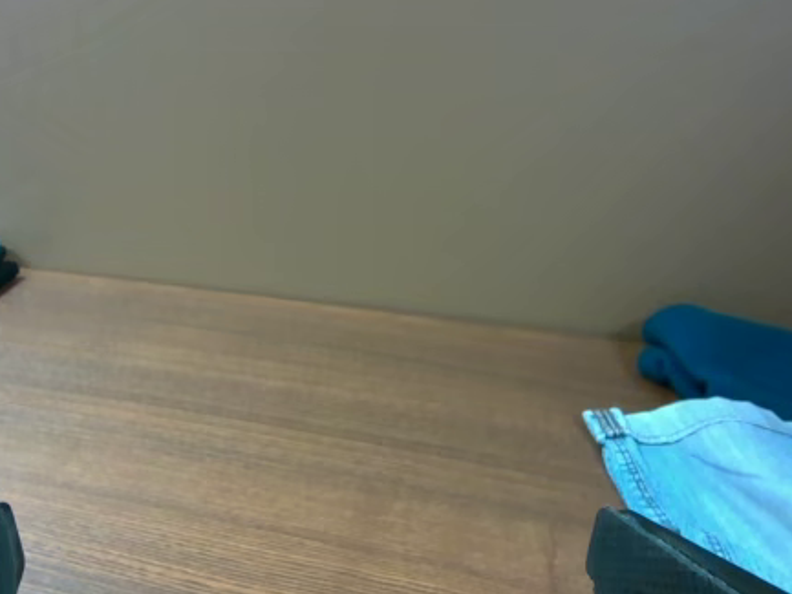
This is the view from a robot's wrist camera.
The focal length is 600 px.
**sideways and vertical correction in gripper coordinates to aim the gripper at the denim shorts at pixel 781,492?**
283 millimetres right, then 176 millimetres down

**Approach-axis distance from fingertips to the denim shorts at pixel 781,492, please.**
Around 214 millimetres

